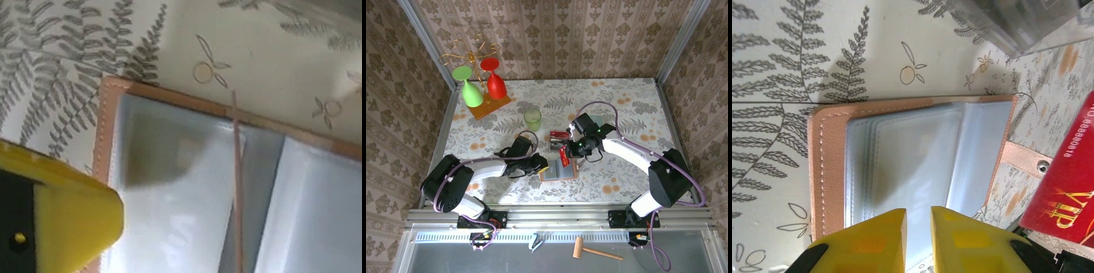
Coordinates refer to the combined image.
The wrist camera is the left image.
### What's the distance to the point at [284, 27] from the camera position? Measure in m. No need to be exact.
0.17 m.

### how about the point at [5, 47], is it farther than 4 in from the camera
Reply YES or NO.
YES.

